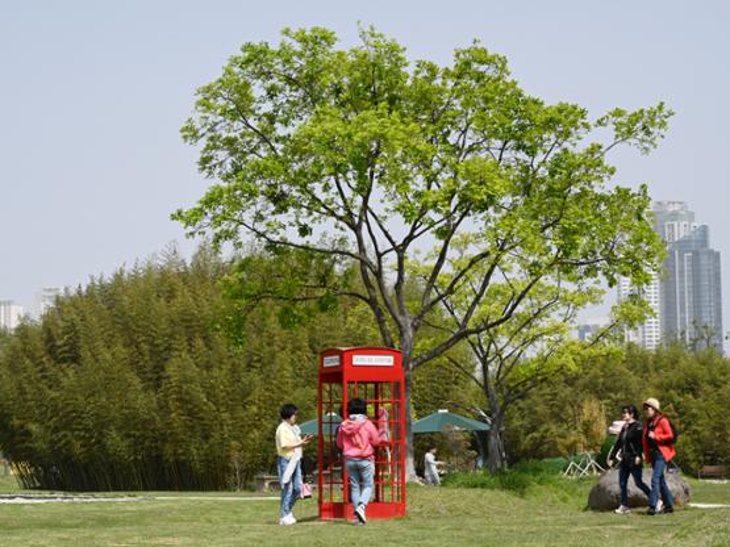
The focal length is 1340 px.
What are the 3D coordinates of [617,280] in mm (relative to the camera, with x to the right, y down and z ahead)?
(5158, 148, 27383)

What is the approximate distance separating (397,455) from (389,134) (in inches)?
294

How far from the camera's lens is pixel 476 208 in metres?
25.6

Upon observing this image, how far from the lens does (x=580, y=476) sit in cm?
3417

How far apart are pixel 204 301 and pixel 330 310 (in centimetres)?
1208

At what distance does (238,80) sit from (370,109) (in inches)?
119

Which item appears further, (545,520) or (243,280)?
(243,280)

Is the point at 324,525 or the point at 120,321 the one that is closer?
the point at 324,525

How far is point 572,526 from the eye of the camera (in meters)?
14.6

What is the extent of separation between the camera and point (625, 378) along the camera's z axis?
160 feet

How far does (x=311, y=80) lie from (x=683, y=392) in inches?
1026

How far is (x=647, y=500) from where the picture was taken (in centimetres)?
1826

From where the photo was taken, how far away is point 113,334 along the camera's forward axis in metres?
40.3

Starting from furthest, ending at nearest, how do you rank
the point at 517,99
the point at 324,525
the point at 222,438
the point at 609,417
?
the point at 609,417 → the point at 222,438 → the point at 517,99 → the point at 324,525

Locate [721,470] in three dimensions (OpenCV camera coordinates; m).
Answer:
(11.66, 6.43, 43.87)

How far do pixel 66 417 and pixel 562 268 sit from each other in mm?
17339

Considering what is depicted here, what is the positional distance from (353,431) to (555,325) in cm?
2183

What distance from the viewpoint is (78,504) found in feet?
74.4

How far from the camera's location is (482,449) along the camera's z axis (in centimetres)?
4753

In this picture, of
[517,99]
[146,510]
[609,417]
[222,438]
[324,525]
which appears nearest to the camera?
[324,525]

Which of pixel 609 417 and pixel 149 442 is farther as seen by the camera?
pixel 609 417

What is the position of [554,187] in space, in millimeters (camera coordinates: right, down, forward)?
(3682, -1675, 26059)

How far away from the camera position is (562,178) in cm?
2619
